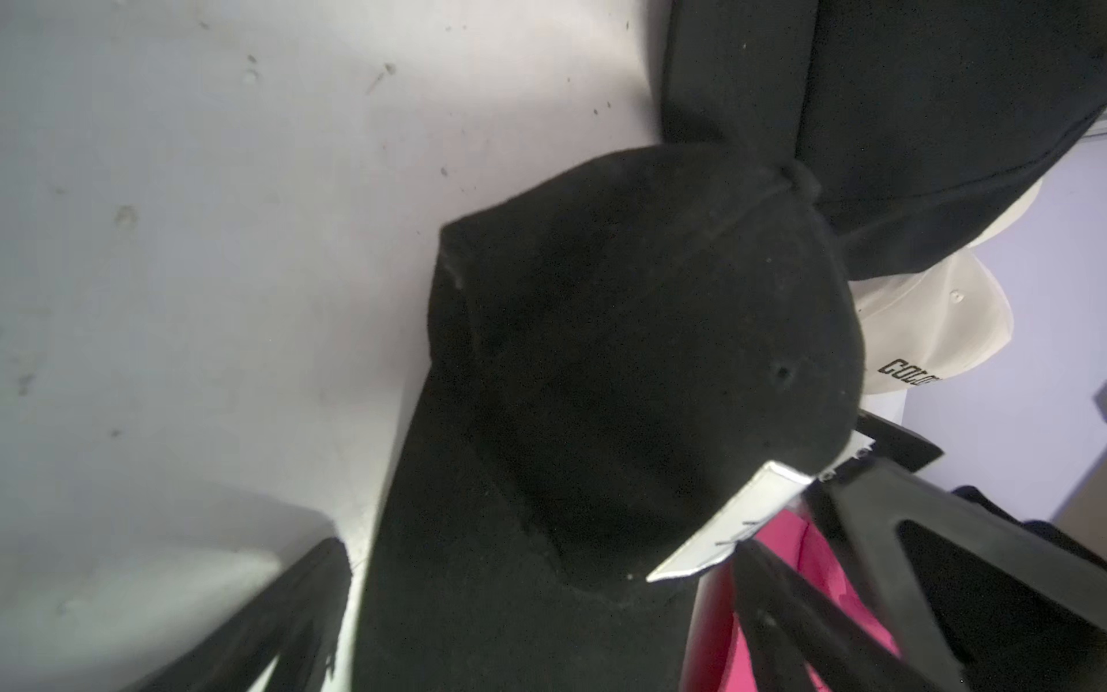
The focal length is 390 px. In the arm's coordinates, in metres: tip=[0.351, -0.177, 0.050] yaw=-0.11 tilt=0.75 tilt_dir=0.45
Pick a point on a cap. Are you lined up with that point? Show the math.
Cap: pixel (716, 282)
Going straight down, the gripper lands at: (492, 516)
Offset right in the picture ≈ 0.024 m
Offset up in the picture ≈ 0.063 m
Picture right, in the arm's axes = (cos(yaw), sin(yaw)) = (cos(-0.11), sin(-0.11)) = (0.994, -0.110)
Picture up, in the arm's axes = (-sin(yaw), cos(yaw)) = (0.110, 0.994)
Move = offset right · picture right + offset up · picture up = 0.024 · (0.994, -0.110) + 0.063 · (0.110, 0.994) = (0.031, 0.060) m
New position = tip + move = (0.351, -0.177) + (0.031, 0.060) = (0.382, -0.117) m
Distance to move = √(0.031² + 0.060²) = 0.068 m
Lined up (within 0.02 m)? 0.068 ≥ 0.02, so no
